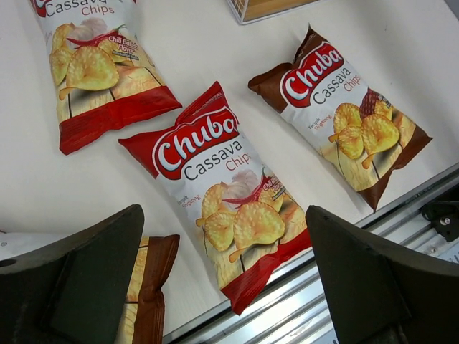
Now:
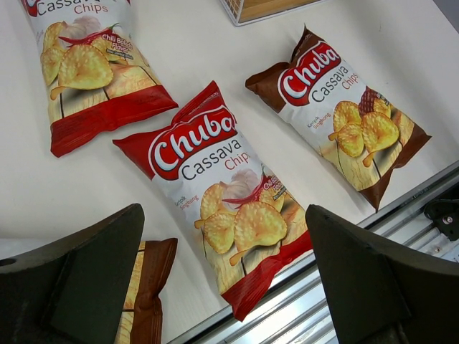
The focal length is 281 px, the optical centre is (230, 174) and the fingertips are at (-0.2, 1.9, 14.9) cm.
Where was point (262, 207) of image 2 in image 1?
[261, 207]
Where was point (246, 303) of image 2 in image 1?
[244, 298]
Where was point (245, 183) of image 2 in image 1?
[245, 183]
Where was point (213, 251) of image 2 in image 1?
[213, 248]
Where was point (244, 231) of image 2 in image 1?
[244, 230]
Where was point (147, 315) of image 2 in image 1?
[150, 307]
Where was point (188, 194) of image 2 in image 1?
[190, 194]
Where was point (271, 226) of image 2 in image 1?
[269, 225]
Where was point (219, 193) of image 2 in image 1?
[220, 193]
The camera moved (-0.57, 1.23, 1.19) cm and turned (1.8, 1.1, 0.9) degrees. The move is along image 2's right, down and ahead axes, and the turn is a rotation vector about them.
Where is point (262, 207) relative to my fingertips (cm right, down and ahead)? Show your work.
In image 1: (261, 207)
Lens distortion: small
With the camera's turn undone = (261, 207) rotated by (-1.8, -1.1, -0.9) degrees = (256, 215)
Parallax in y = 215 − 207 = 8 px, too small to triangulate
Depth ≈ 34.3 cm
Right of the camera = (x − centre x) × depth ÷ focal length = (262 − 230) × 34.3 ÷ 281 = 3.9 cm
Down from the camera = (y − centre y) × depth ÷ focal length = (207 − 174) × 34.3 ÷ 281 = 4.0 cm
Offset = (right, down, depth) − fingertips = (3.9, 4.0, 34.3) − (-0.2, 1.9, 14.9) = (4.1, 2.1, 19.4) cm
Between the fingers? no
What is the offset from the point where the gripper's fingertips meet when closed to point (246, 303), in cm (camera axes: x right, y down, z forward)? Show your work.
In image 1: (244, 298)
Lens distortion: small
With the camera's turn undone = (244, 298) rotated by (-1.8, -1.1, -0.9) degrees = (241, 308)
Parallax in x = 241 − 246 = -5 px, too small to triangulate
Depth ≈ 33.5 cm
Right of the camera = (x − centre x) × depth ÷ focal length = (246 − 230) × 33.5 ÷ 281 = 1.9 cm
Down from the camera = (y − centre y) × depth ÷ focal length = (303 − 174) × 33.5 ÷ 281 = 15.4 cm
Offset = (right, down, depth) − fingertips = (1.9, 15.4, 33.5) − (-0.2, 1.9, 14.9) = (2.1, 13.5, 18.6) cm
Between the fingers? no
